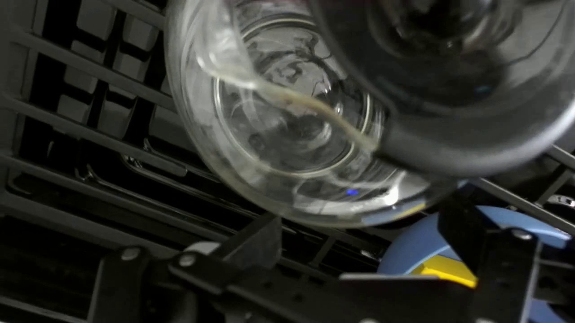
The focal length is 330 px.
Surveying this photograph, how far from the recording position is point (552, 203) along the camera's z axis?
29.6 centimetres

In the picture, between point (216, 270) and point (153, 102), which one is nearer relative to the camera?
point (216, 270)

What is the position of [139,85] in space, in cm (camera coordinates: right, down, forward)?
(-10.8, -5.6, 23.7)

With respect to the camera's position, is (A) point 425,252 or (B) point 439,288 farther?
(A) point 425,252

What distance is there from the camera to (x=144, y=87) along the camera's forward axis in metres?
0.238

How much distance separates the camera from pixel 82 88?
0.830 ft

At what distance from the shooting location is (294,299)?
0.081 m

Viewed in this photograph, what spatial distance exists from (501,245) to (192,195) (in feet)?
0.812

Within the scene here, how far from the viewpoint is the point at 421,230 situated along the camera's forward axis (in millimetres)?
254

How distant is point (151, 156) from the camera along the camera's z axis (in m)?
0.266

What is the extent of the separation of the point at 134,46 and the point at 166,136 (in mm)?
72

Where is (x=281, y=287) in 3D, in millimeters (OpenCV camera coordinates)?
(-2, 32, 85)

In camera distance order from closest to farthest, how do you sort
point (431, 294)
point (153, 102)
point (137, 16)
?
point (431, 294) → point (137, 16) → point (153, 102)

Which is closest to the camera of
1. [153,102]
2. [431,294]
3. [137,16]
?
[431,294]

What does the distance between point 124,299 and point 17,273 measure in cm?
26.8

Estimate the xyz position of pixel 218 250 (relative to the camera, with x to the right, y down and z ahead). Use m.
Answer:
(-0.024, 0.030, 0.112)

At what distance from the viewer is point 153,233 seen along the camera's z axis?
1.008 ft

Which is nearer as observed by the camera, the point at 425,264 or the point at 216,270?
the point at 216,270

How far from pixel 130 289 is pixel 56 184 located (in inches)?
9.76

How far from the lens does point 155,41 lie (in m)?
0.239

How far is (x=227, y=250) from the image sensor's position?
11.0 centimetres

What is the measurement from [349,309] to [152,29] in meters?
0.234

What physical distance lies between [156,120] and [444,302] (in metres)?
0.243
